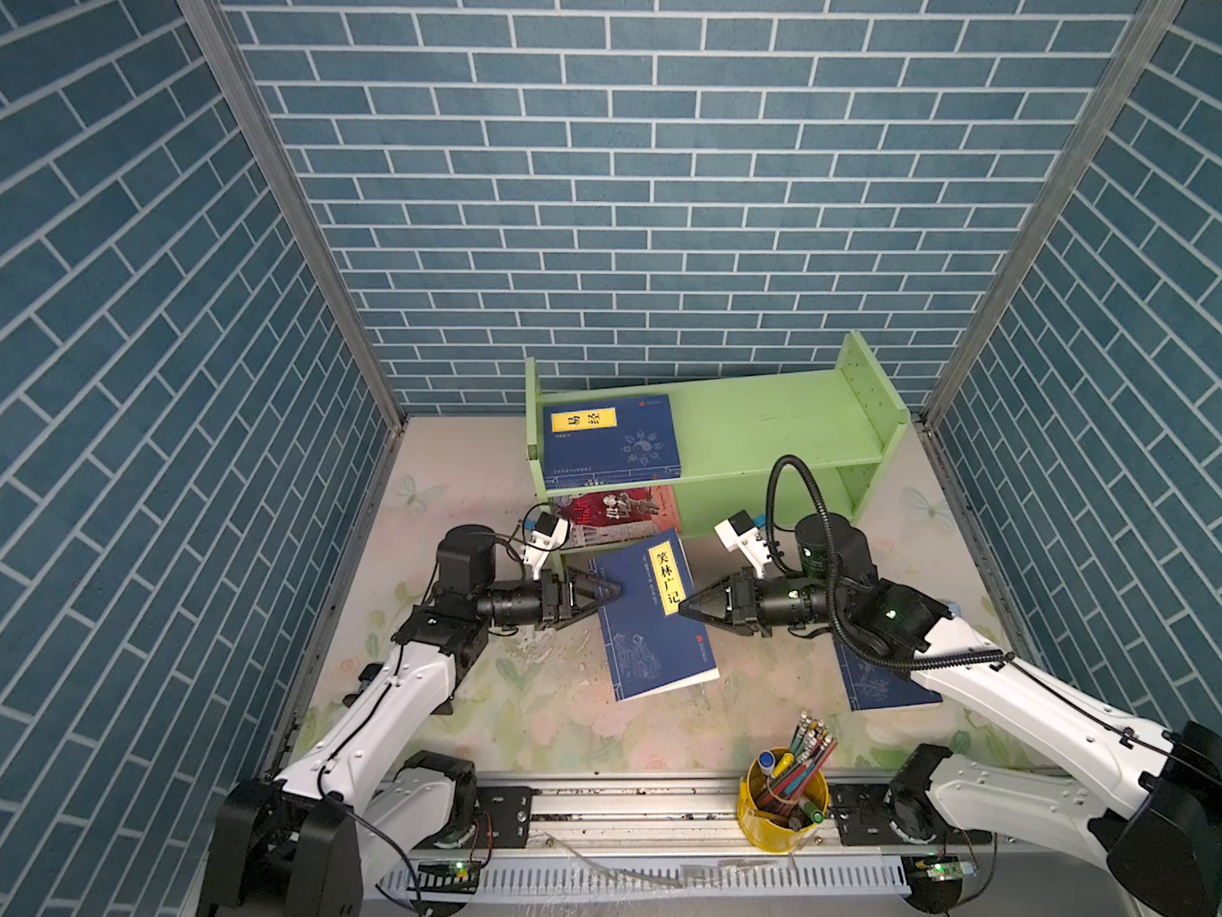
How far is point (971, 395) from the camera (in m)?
1.15
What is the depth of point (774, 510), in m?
0.69
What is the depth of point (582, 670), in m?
0.89
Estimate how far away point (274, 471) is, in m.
0.88
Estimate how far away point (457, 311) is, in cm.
108.1
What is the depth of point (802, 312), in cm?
108.3
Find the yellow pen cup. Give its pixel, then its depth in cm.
(783, 795), 69.0 cm
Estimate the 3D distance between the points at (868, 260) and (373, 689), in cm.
99.0
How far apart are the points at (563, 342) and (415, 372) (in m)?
0.33
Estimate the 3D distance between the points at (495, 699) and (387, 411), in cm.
70.7
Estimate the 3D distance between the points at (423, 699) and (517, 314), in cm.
75.5
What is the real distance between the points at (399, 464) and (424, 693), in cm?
73.5
